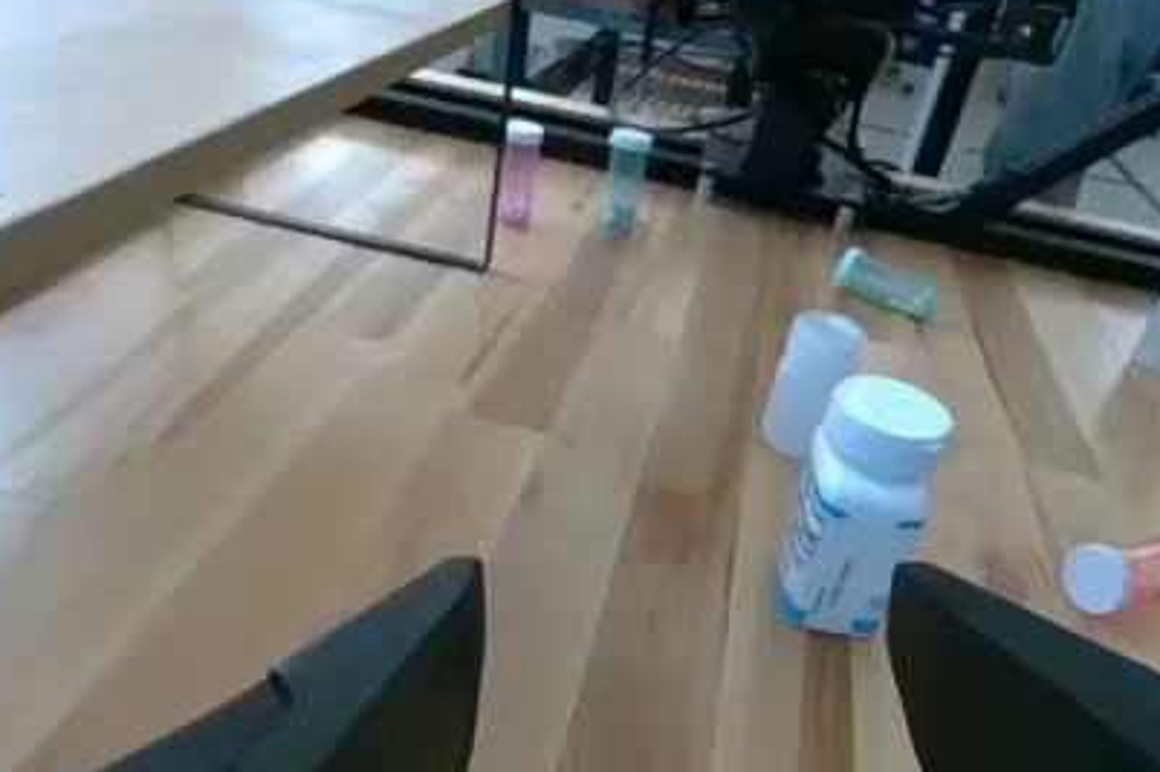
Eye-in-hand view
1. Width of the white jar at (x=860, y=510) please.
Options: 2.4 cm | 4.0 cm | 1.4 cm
4.0 cm
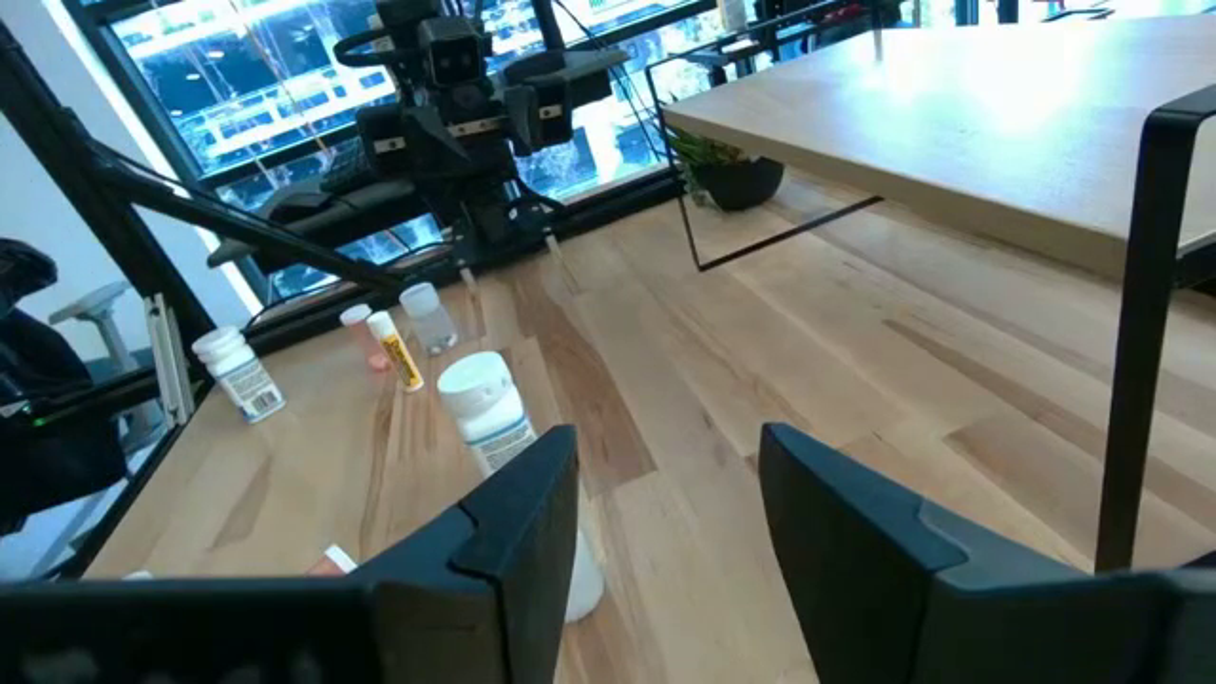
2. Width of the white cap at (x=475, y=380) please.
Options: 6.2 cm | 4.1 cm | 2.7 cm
4.1 cm
